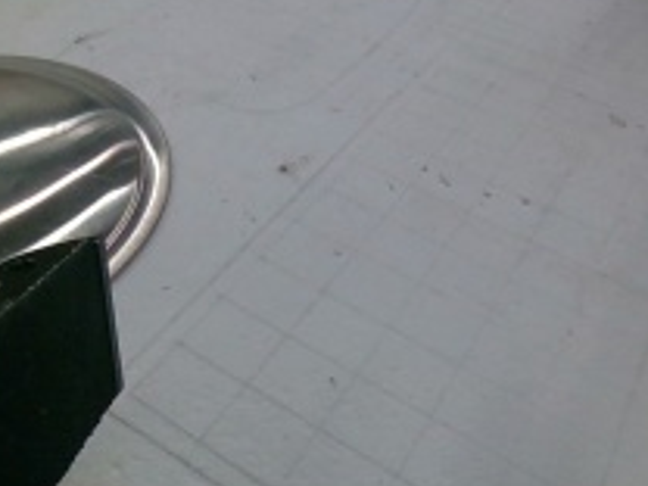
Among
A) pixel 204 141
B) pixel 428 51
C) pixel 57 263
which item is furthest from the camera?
pixel 428 51

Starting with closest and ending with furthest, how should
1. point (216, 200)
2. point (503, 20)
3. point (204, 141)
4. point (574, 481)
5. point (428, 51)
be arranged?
point (574, 481)
point (216, 200)
point (204, 141)
point (428, 51)
point (503, 20)

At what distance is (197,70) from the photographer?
0.287 meters

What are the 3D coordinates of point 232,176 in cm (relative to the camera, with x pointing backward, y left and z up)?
(-24.5, 3.2, 2.4)

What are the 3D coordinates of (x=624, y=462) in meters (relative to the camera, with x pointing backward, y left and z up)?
(-0.179, -0.082, -0.060)

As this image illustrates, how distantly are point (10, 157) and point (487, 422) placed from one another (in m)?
0.172

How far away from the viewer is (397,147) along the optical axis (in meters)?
0.261

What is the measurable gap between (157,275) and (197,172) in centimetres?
4.8

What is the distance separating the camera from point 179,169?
245 millimetres

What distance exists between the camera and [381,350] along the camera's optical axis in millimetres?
199

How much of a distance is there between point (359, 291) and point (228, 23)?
16.3 cm

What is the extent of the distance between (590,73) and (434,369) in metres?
0.187

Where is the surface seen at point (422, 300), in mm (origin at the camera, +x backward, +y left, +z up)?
(-212, -31, -18)

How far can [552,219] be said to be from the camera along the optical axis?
24.0cm

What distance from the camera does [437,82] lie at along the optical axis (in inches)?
11.56

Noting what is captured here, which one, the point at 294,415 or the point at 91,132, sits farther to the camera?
the point at 91,132

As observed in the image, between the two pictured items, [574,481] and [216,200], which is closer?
[574,481]

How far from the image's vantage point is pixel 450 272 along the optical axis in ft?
0.725

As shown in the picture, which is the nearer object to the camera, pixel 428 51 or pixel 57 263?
pixel 57 263

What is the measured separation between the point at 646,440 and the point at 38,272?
16.8 cm

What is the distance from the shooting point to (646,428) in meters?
0.186

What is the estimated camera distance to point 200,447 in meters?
0.176

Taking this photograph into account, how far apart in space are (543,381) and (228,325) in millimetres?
94
